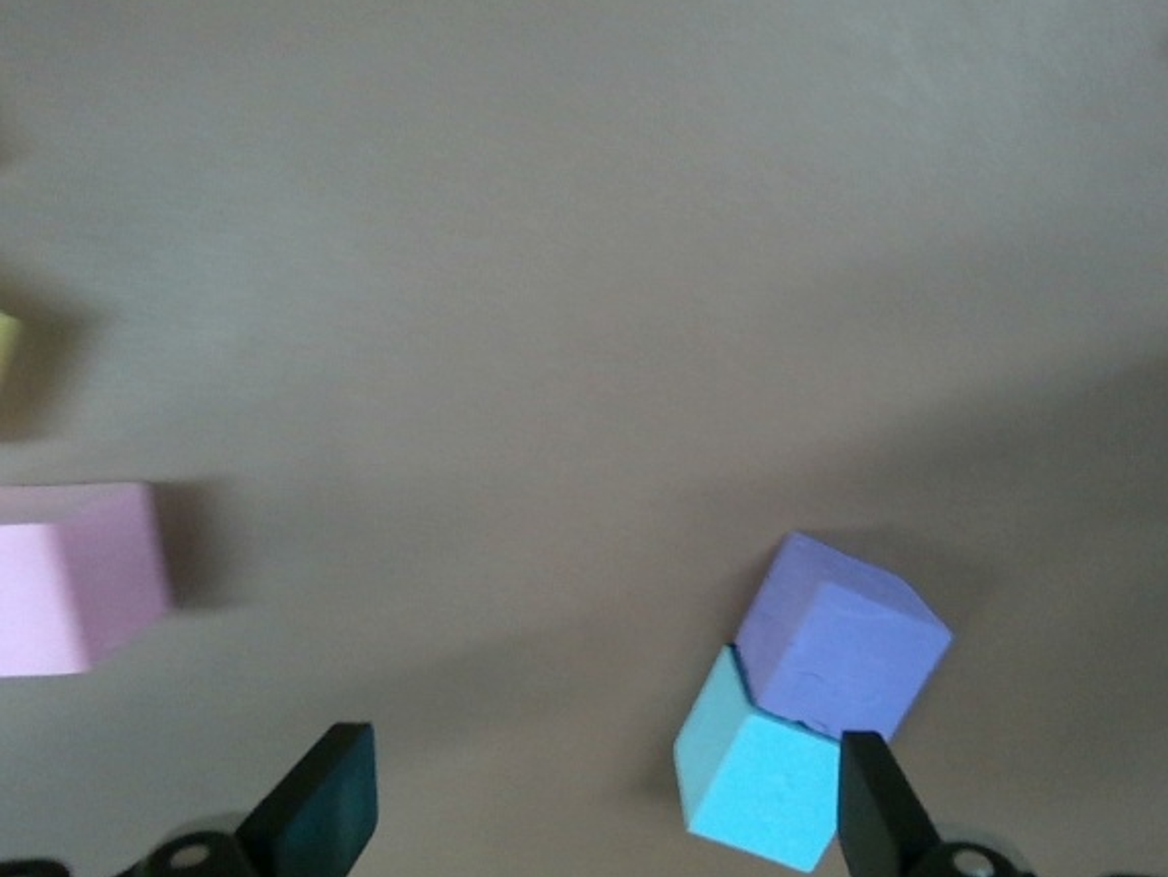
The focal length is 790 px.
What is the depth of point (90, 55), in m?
0.30
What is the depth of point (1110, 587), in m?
0.37
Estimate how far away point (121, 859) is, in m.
0.38
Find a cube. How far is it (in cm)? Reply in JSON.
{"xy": [84, 580], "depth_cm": 29.1}
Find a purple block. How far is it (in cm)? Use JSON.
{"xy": [839, 646], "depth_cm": 30.8}
